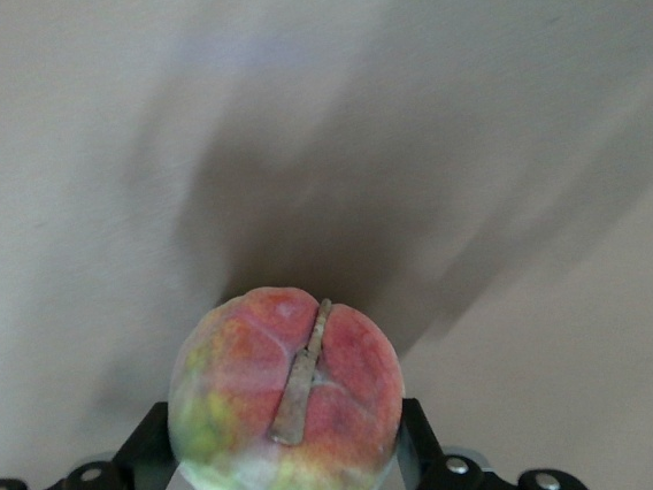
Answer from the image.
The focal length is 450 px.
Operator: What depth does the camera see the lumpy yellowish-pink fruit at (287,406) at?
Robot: about 4.5 in
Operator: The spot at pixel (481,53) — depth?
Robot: about 5.3 in
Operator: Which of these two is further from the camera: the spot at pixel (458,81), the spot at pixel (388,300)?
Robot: the spot at pixel (388,300)
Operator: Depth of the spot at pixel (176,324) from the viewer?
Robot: about 6.6 in
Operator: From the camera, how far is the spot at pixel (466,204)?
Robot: about 6.0 in
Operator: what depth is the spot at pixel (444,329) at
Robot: about 6.8 in
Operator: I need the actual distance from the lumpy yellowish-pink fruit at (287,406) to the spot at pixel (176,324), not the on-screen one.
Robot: about 2.9 in
